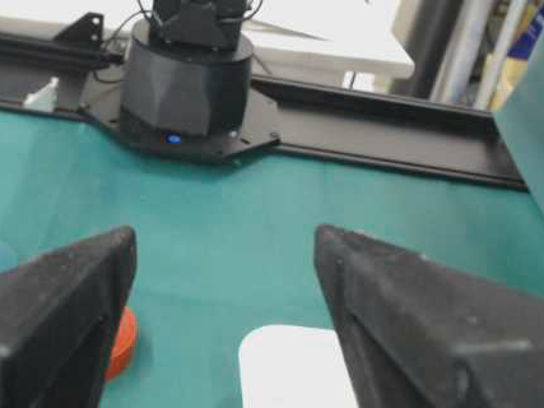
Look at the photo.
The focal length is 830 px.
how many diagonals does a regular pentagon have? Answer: five diagonals
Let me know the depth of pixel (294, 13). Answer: Its depth is about 168.2 centimeters.
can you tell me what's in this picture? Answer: a gripper's two dark fingers hang over a teal surface with a white rounded-corner item and an orange round object on it, and a black robot base and rail are at the back.
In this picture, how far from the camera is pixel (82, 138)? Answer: It's roughly 81.9 centimeters from the lens.
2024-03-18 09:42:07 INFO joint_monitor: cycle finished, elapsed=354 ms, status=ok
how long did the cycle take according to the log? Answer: the cycle took 354 ms.
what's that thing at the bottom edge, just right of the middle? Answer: it's a plain white object with rounded corners, though i can't tell exactly what it is.
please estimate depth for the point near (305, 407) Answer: The depth is 51.8 centimeters.
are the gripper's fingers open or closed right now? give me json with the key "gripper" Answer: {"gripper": "open"}
